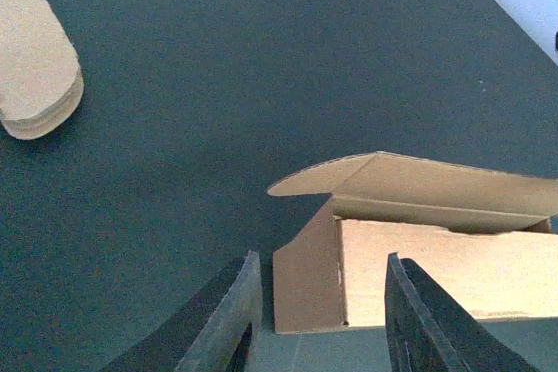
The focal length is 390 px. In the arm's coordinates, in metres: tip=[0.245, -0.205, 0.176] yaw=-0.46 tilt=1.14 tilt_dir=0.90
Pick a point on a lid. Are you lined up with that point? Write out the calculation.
Lid: pixel (376, 176)
Where the gripper would land, going straight down: (200, 365)
Gap right in the picture ≈ 0.050 m
Gap up in the picture ≈ 0.072 m
Picture right, in the arm's axes = (cos(yaw), sin(yaw)) = (cos(-0.46), sin(-0.46)) = (0.896, -0.444)
Picture up, in the arm's axes = (-sin(yaw), cos(yaw)) = (0.444, 0.896)
Move = gap right * picture right + gap up * picture up = 0.050 * (0.896, -0.444) + 0.072 * (0.444, 0.896) = (0.077, 0.042) m
Goal = tip + move = (0.245, -0.205) + (0.077, 0.042) = (0.322, -0.163) m
Length of the move = sqrt(0.077^2 + 0.042^2) = 0.088 m
Lined up (within 0.02 m)? 0.088 >= 0.02, so no
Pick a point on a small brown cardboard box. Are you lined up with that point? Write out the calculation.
Small brown cardboard box: pixel (463, 218)
Where the gripper would land, going straight down: (200, 365)
Gap right in the picture ≈ 0.137 m
Gap up in the picture ≈ 0.082 m
Picture right, in the arm's axes = (cos(yaw), sin(yaw)) = (cos(-0.46), sin(-0.46)) = (0.896, -0.444)
Picture up, in the arm's axes = (-sin(yaw), cos(yaw)) = (0.444, 0.896)
Move = gap right * picture right + gap up * picture up = 0.137 * (0.896, -0.444) + 0.082 * (0.444, 0.896) = (0.159, 0.013) m
Goal = tip + move = (0.245, -0.205) + (0.159, 0.013) = (0.404, -0.192) m
Length of the move = sqrt(0.159^2 + 0.013^2) = 0.160 m
Lined up (within 0.02 m)? 0.160 >= 0.02, so no
